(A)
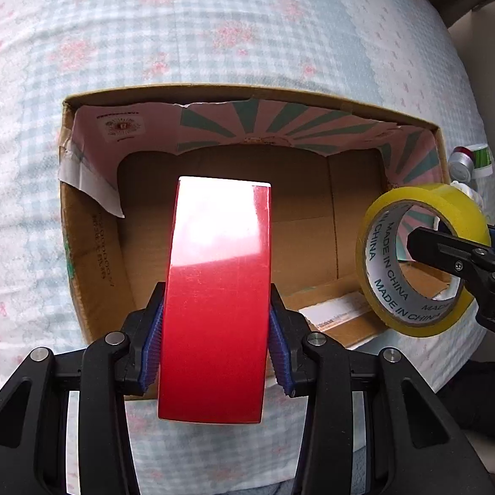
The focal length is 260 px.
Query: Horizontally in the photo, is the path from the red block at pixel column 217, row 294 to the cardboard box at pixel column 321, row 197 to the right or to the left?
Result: right
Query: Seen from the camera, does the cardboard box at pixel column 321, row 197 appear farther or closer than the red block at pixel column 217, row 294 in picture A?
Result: farther
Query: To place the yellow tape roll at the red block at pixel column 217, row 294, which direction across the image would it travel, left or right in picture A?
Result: left
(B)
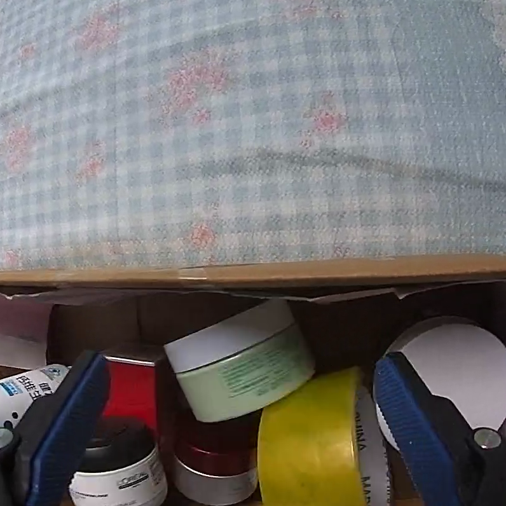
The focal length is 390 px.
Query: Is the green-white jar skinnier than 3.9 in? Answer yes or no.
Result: Yes
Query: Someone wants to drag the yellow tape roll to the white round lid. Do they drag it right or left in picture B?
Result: right
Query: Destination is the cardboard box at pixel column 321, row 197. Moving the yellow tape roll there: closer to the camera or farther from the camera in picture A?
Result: farther
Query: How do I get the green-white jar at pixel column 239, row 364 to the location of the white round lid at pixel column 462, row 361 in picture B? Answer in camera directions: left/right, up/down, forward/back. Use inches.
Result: right 3.8 / up 0.1 / back 1.0
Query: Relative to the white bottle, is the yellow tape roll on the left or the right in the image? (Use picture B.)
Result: right
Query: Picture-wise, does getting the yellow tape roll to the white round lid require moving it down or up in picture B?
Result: up
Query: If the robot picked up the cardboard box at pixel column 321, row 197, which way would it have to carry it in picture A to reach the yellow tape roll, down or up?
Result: down
